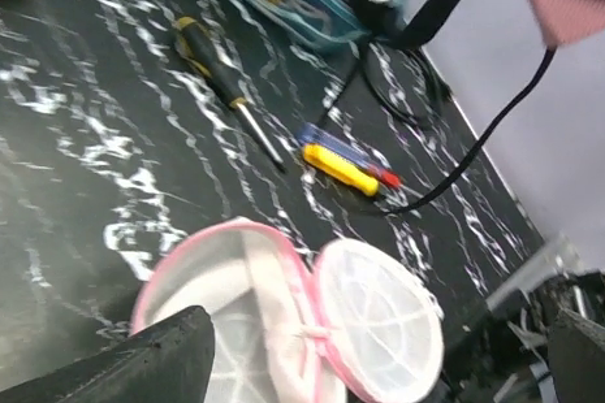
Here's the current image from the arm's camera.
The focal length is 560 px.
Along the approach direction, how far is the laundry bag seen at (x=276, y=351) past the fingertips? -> 12.2 cm
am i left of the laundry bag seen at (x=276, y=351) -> no
